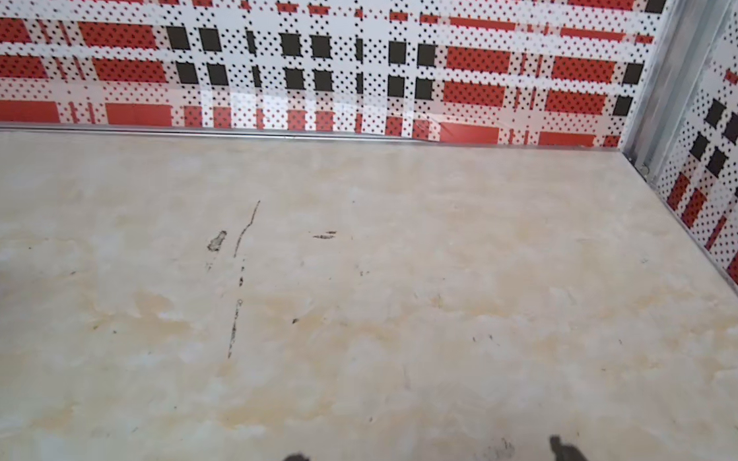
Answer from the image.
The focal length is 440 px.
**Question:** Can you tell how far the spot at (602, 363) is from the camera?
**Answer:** around 25.3 cm

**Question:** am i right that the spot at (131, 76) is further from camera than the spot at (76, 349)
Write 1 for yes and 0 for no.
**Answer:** 1

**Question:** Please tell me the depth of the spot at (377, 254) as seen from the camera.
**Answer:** around 33.8 cm

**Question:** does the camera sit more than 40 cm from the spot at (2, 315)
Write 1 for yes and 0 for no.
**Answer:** 0

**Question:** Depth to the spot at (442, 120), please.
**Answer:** around 48.7 cm

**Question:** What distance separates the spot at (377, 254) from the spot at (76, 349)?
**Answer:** around 19.1 cm

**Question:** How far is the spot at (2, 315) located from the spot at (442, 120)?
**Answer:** around 39.4 cm

